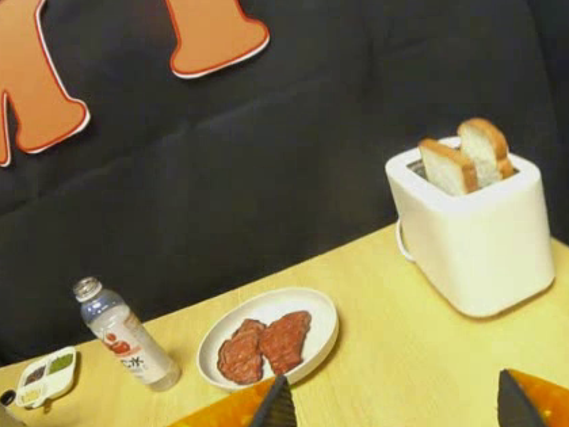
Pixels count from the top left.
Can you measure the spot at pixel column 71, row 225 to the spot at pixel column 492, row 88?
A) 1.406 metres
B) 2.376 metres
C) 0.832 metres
C
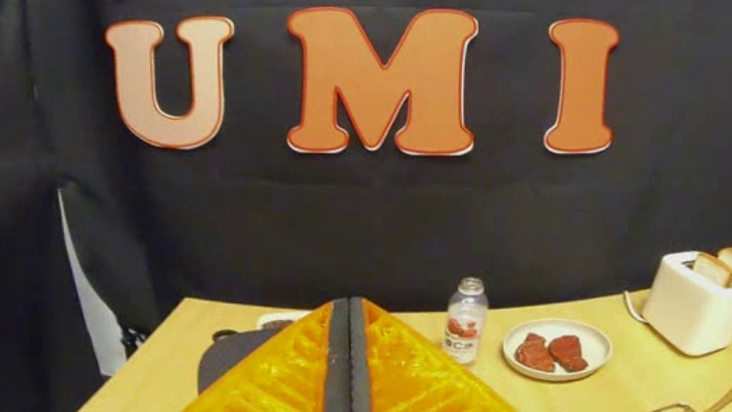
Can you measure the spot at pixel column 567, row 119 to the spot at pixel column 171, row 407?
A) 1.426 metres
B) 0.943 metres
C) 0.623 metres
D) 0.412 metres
B
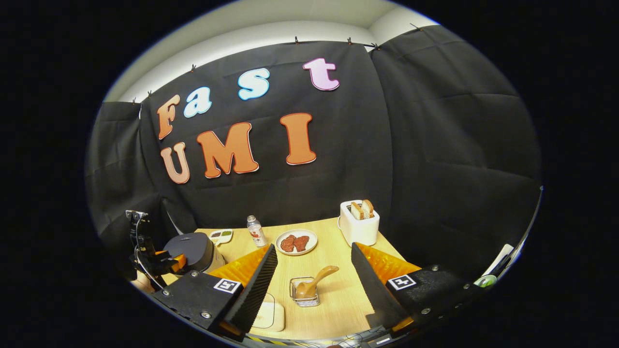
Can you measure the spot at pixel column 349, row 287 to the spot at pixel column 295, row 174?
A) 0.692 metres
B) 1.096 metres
A
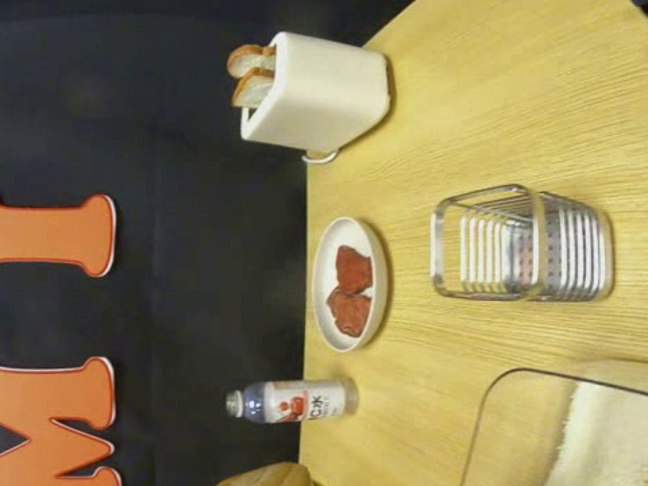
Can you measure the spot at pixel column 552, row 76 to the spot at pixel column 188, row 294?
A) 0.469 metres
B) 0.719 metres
B
